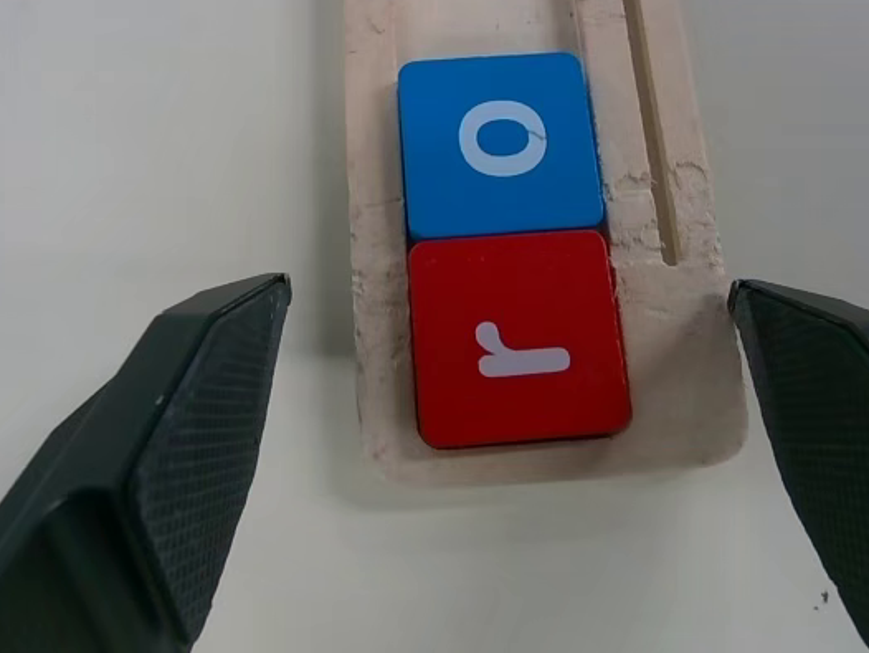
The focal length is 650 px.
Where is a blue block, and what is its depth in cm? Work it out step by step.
Pixel: (499, 147)
Edge pixels: (404, 151), (593, 138)
Apparent size = sqrt((593 - 404)**2 + (151 - 138)**2) = 189 px
Actual size ~ 3.0 cm
Depth = focal length * actual size / apparent size = 650 * 3.0 / 189 = 10.3 cm
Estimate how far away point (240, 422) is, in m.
0.08
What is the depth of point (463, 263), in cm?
9.8
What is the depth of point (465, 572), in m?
0.11
